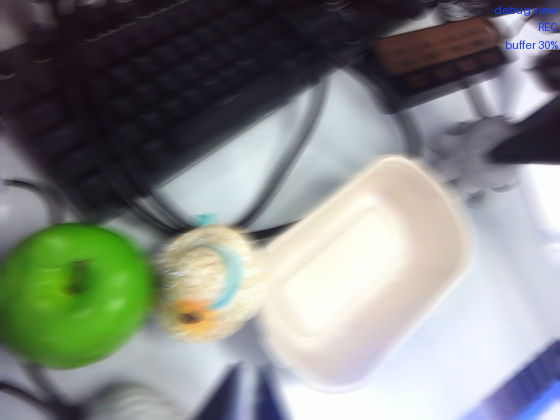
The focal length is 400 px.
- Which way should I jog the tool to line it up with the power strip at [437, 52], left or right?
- right
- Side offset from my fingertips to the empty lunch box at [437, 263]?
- right 0.144 metres
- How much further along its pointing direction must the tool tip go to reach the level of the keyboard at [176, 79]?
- 0.245 metres
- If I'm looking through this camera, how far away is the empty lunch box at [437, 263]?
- 0.362 metres
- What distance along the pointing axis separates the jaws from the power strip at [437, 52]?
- 0.403 metres
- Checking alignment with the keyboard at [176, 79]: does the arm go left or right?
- left
